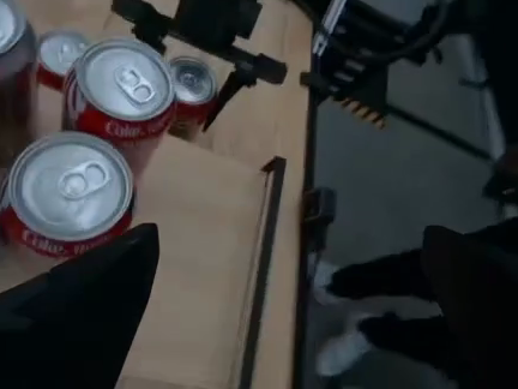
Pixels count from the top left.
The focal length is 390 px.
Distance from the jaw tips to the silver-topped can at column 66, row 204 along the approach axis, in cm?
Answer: 6.8 centimeters
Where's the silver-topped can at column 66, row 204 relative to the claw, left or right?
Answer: left
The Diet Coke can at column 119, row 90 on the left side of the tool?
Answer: yes
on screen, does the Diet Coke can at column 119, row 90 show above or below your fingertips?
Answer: above
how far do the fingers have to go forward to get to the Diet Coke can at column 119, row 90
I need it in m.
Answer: 0.119 meters
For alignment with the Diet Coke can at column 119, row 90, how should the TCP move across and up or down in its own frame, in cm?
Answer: left by 8.7 centimeters; up by 2.7 centimeters
